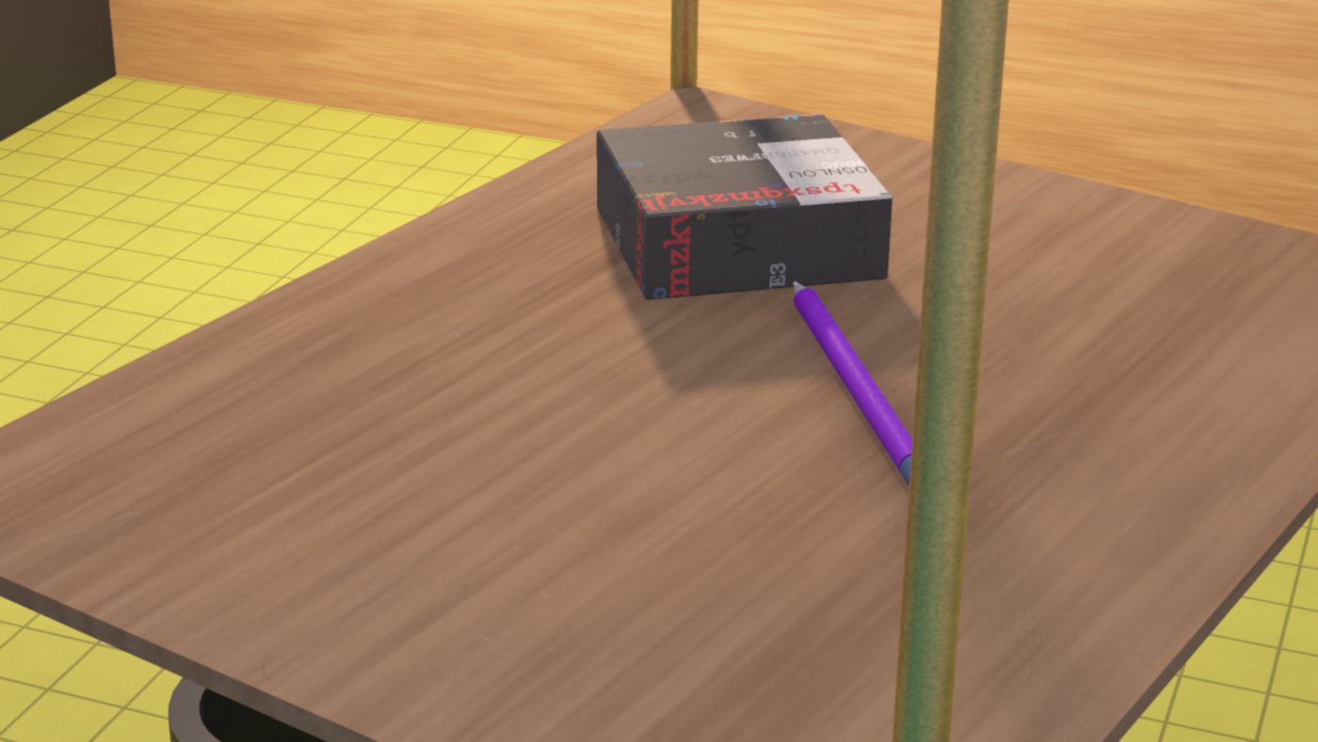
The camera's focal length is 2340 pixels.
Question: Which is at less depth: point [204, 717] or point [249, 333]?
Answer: point [249, 333]

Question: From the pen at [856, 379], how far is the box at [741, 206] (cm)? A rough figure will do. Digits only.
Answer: 8

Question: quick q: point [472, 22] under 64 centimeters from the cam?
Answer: No

